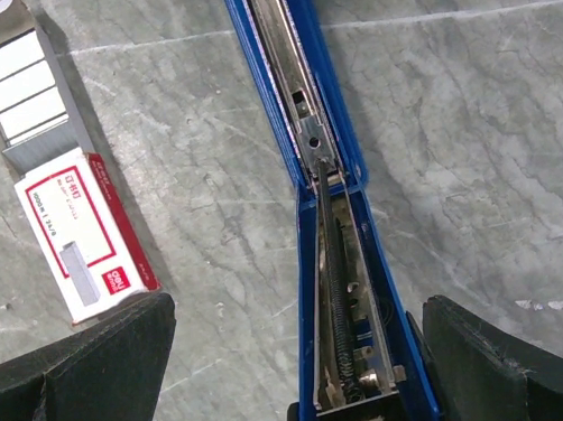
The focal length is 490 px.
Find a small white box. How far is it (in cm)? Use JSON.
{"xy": [84, 232], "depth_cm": 21.0}
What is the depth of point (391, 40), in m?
0.209
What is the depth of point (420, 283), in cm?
21.7
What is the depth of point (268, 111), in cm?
19.7
